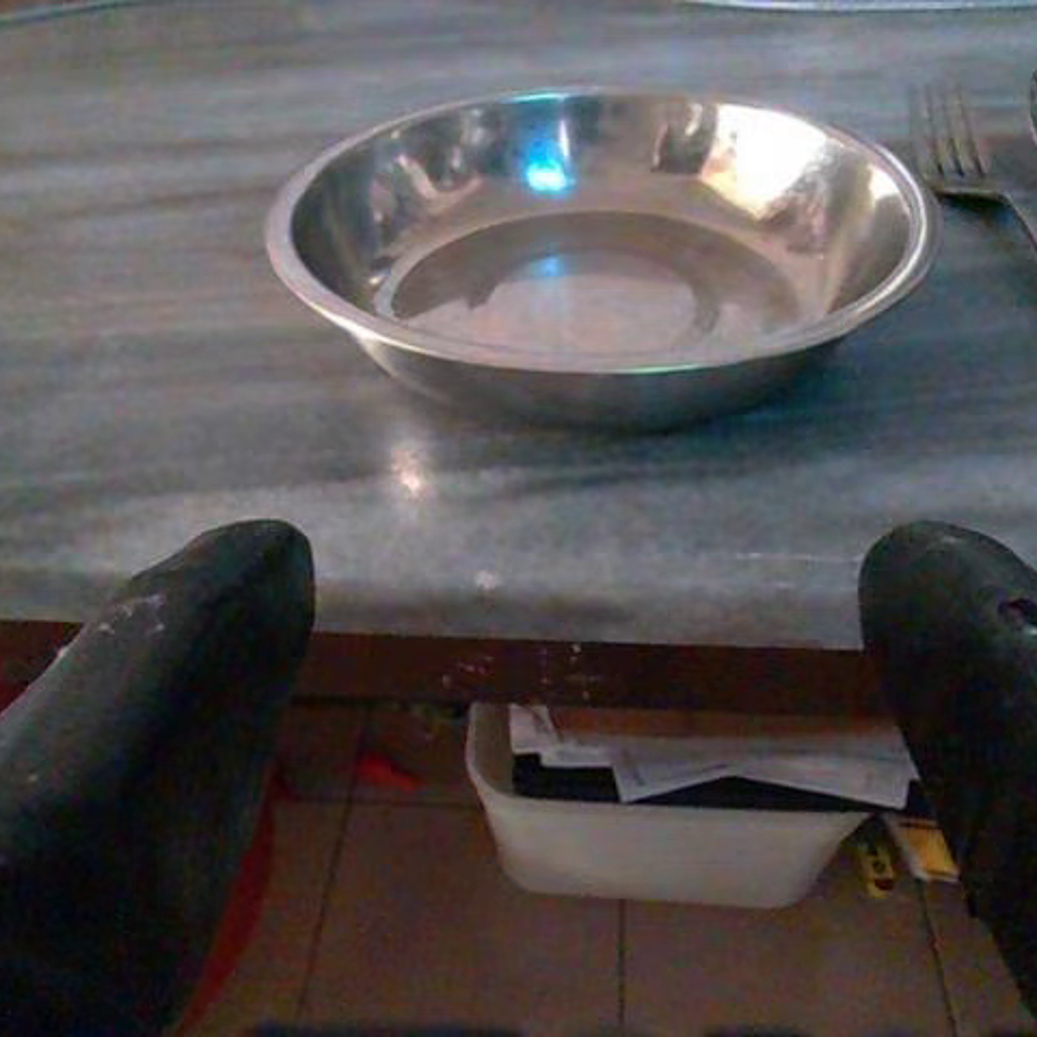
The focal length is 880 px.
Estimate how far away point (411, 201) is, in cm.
23.0
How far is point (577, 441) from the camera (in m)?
0.180
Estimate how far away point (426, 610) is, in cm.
15.8
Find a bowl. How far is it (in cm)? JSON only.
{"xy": [575, 258], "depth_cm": 23.0}
